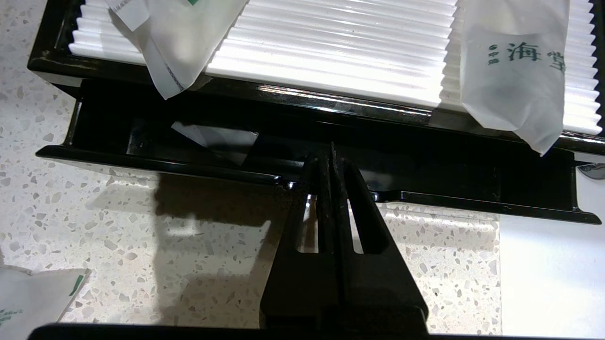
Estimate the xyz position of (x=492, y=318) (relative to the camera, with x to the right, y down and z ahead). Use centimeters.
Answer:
(10.5, 7.9, 16.7)

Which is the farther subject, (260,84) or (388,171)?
(388,171)

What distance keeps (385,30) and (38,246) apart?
0.610 feet

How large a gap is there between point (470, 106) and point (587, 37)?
77mm

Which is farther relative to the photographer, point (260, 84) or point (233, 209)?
point (233, 209)

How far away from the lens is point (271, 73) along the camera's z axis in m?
0.105

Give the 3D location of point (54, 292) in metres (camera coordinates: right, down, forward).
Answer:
(-0.108, 0.052, 0.133)

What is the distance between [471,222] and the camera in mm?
176

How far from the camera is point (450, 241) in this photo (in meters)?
0.172

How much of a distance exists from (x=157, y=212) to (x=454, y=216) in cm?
16.2

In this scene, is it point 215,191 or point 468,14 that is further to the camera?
point 215,191

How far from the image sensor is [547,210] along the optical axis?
12.0 cm

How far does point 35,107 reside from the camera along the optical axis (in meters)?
0.161

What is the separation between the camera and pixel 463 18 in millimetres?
114

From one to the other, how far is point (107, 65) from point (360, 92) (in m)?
0.086

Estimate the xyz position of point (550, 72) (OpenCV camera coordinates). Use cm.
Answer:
(7.6, -3.1, 9.2)

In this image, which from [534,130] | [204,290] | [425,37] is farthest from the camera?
[204,290]

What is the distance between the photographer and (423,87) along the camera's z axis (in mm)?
110

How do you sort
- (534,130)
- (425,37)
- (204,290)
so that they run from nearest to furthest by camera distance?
(534,130) < (425,37) < (204,290)

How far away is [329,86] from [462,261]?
5.12 inches

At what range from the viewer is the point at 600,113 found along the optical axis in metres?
0.119

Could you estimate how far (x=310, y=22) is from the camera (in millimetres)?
110

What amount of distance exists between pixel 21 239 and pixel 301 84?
0.156 metres
